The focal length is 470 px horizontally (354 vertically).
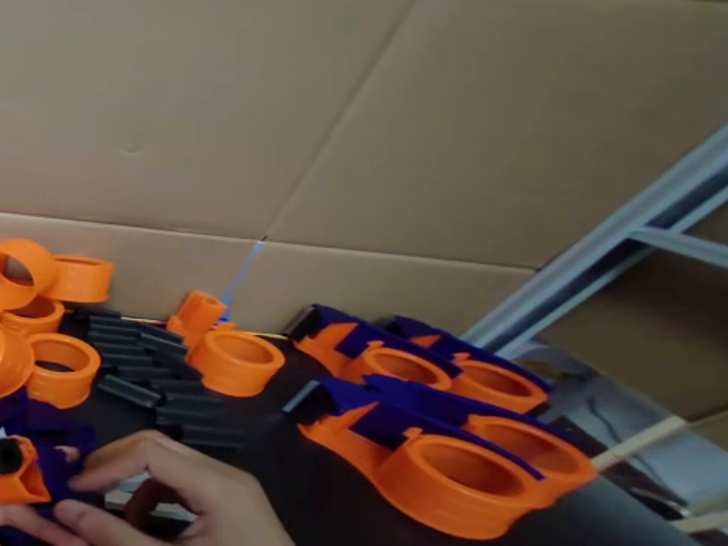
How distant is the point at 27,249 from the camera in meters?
0.366

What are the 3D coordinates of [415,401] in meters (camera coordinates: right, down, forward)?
(0.044, 0.138, 0.504)

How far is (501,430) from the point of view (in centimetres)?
52.9

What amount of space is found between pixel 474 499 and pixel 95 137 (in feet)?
1.450

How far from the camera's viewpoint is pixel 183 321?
0.537 m

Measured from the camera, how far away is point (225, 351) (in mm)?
476

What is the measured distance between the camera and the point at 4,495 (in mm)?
172

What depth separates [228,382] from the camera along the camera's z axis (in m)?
0.467

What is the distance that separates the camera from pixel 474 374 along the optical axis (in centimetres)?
62.7

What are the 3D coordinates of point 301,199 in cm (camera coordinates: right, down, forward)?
(-4.3, -9.5, 54.3)

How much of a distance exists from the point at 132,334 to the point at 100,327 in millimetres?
35

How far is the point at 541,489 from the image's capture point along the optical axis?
17.96 inches

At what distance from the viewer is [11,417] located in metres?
0.282

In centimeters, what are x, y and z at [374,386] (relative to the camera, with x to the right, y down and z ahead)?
(1.8, 12.5, 50.3)
